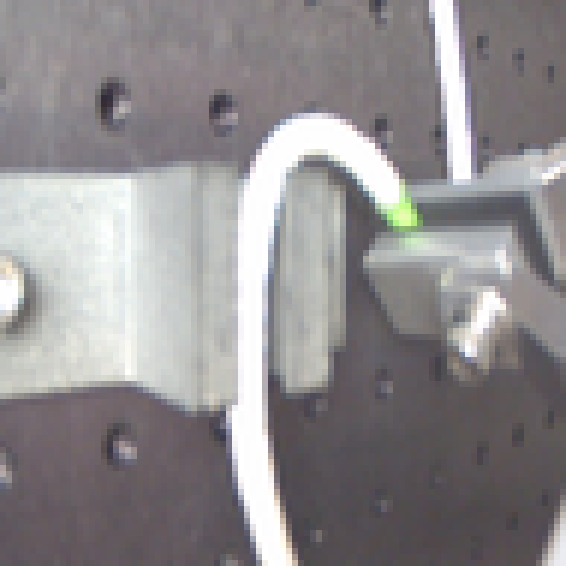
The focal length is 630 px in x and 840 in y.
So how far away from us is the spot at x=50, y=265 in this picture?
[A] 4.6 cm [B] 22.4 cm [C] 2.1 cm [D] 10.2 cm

[D]

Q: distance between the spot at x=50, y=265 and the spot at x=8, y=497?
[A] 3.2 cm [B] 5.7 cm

[A]

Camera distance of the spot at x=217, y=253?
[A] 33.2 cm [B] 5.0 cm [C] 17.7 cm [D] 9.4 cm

[D]

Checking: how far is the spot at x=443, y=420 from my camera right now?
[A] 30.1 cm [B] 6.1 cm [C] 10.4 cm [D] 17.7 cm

[D]

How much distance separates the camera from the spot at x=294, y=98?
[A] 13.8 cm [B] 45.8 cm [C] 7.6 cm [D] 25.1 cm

[A]

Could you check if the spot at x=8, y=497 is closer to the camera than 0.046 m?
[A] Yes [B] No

[B]

